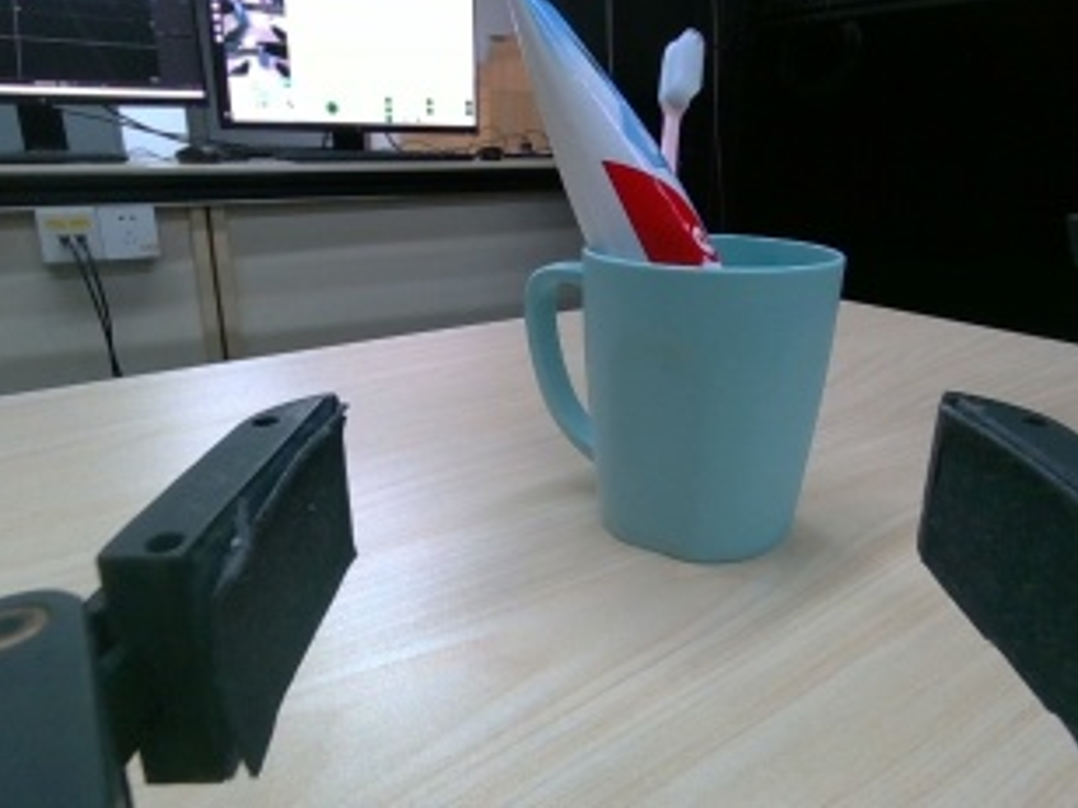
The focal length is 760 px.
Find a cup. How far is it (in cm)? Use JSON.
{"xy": [691, 424], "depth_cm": 24.0}
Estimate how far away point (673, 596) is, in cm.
23.8
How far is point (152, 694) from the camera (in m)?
0.068
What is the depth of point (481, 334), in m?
0.553
